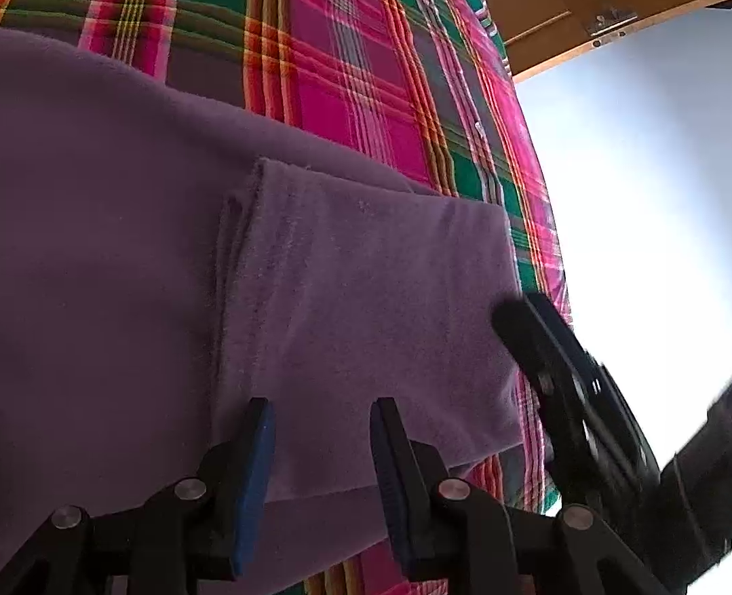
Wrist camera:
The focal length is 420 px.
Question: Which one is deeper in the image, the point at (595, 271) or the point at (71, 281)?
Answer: The point at (595, 271)

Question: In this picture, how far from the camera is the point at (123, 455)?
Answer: Roughly 9.5 centimetres

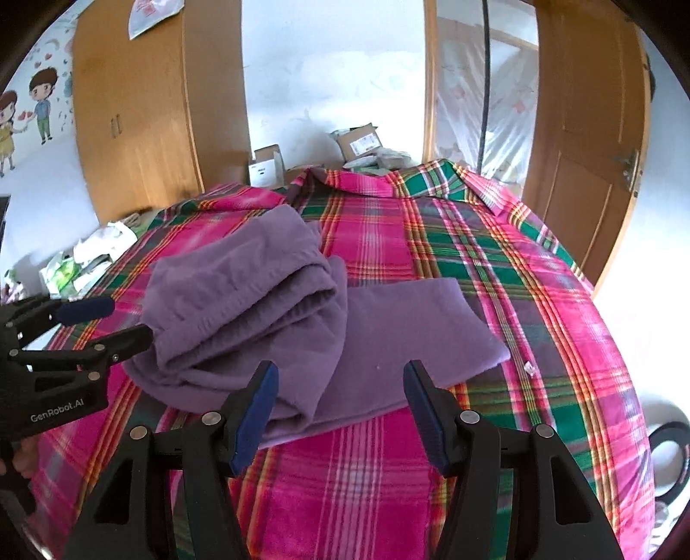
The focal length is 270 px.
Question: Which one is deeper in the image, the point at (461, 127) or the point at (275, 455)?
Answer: The point at (461, 127)

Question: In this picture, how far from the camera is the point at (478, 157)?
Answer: Roughly 141.2 centimetres

